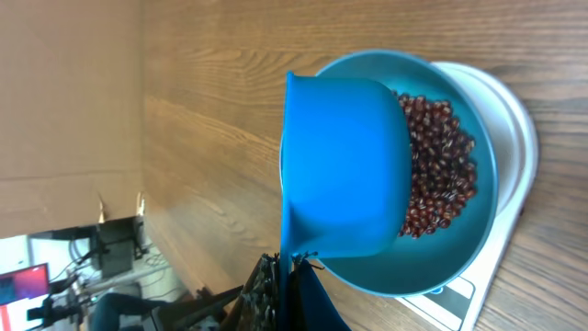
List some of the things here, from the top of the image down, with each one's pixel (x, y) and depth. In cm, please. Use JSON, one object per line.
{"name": "teal bowl", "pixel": [410, 266], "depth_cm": 21.6}
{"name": "computer monitor", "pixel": [31, 282], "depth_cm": 245.8}
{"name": "white kitchen scale", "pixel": [457, 305], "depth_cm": 24.7}

